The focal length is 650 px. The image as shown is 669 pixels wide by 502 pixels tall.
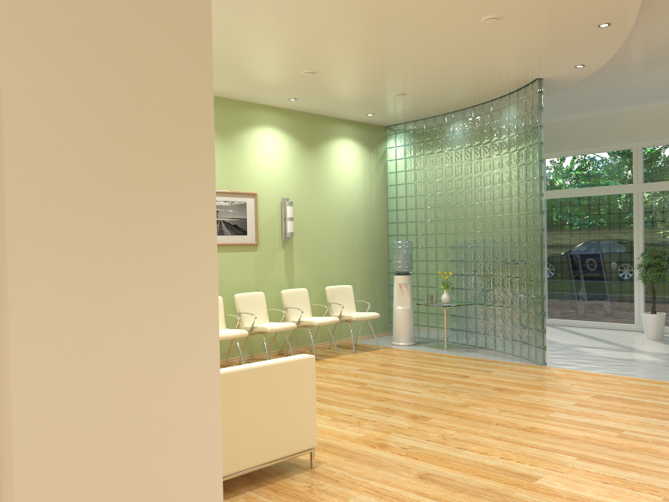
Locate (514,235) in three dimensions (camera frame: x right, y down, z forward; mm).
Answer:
(2286, -195, 8266)

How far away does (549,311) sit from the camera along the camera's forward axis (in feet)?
37.3

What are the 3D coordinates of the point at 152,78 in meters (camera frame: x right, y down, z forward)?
(-0.82, -0.78, 2.95)

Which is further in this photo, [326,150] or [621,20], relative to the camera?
[326,150]

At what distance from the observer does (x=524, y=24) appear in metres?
5.69

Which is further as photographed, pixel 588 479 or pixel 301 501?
pixel 588 479

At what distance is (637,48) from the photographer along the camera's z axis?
6.97 meters

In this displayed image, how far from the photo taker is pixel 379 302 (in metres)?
10.3

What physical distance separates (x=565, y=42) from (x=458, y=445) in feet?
12.9

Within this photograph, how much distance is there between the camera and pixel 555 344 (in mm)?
9126

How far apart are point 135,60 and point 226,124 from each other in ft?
17.8

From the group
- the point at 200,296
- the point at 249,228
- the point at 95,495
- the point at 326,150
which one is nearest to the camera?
the point at 95,495

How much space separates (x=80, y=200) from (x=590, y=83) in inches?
296

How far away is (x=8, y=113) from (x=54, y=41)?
0.37m

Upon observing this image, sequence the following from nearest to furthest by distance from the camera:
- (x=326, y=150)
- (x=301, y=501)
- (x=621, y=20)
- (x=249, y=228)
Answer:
1. (x=301, y=501)
2. (x=621, y=20)
3. (x=249, y=228)
4. (x=326, y=150)

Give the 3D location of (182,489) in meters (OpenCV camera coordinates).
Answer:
(-0.71, 1.12, 3.04)

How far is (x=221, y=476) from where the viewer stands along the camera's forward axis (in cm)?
320

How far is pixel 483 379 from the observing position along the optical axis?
6.88m

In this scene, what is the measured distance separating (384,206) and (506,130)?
8.57 ft

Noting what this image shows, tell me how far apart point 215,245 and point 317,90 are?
514 cm

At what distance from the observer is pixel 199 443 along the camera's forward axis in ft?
10.2

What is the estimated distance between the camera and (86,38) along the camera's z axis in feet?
8.98

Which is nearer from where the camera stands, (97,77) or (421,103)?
(97,77)
